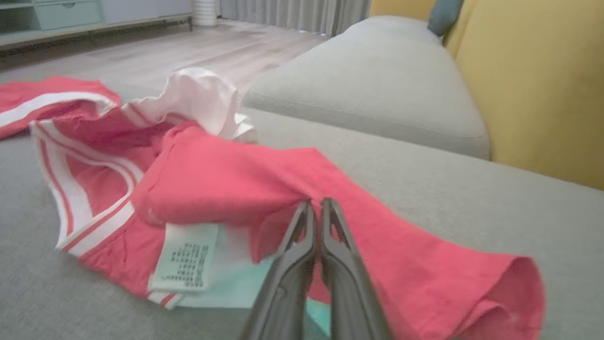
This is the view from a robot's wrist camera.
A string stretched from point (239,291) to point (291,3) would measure 395.7 centimeters.
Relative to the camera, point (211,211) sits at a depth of 17.0 centimeters.
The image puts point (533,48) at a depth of 52.4 centimeters.
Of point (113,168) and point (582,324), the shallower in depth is point (582,324).
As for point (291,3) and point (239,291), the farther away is point (291,3).
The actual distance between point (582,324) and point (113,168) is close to 39.7 centimeters.
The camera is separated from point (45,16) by 174.2 centimeters.
